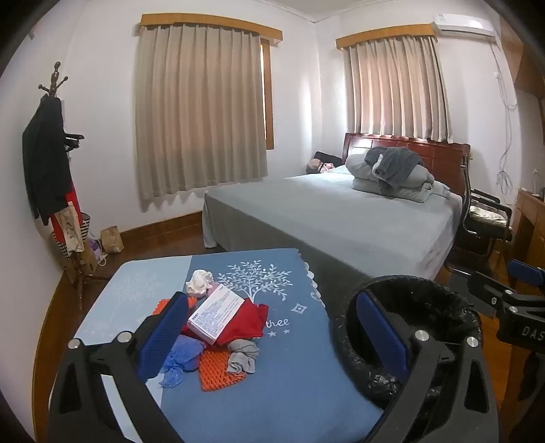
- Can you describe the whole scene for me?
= This is a bedroom with white walls, two curtained windows and a large bed with a grey cover. In front of the bed is a surface covered in blue cloth with a pile of colourful crumpled cloths and a white box on it, next to a round black tub. Dark robot arms or gripper parts reach in from the lower edge and the right side, and a coat stand with dark clothing is on the left.
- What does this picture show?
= It shows robot grippers in front of a blue-covered surface with a pile of cloths and a black tub beside it, in a bedroom.
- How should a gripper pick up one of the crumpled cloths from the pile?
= Pinch a raised fold and lift slowly.
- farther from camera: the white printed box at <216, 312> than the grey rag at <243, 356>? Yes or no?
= Yes.
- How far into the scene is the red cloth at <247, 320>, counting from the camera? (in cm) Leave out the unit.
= 31.8
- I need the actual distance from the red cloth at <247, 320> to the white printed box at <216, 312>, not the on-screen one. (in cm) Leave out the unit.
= 5.5
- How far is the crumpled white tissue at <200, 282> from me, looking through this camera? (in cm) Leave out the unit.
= 43.8
